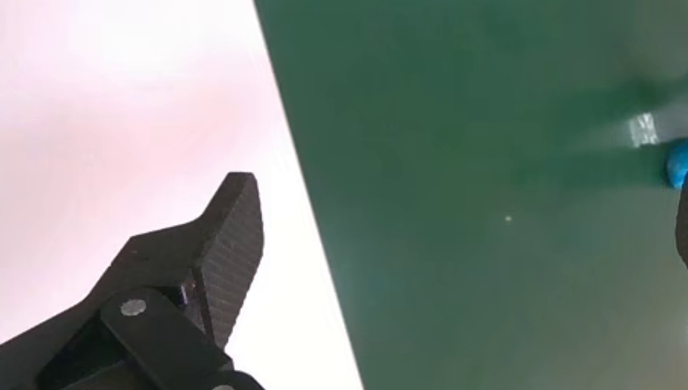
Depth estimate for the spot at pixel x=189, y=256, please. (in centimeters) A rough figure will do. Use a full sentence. Measured from the camera, the spot at pixel x=189, y=256 is 12 centimeters away.
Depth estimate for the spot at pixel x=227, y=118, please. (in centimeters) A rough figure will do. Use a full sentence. Measured from the camera, the spot at pixel x=227, y=118 is 39 centimeters away.
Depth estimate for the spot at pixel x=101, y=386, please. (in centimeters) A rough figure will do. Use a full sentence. Measured from the camera, the spot at pixel x=101, y=386 is 10 centimeters away.
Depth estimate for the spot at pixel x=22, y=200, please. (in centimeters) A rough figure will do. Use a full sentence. Measured from the camera, the spot at pixel x=22, y=200 is 33 centimeters away.
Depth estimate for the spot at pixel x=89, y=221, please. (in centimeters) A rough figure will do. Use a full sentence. Measured from the camera, the spot at pixel x=89, y=221 is 34 centimeters away.
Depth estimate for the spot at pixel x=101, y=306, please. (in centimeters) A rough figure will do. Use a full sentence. Measured from the camera, the spot at pixel x=101, y=306 is 10 centimeters away.
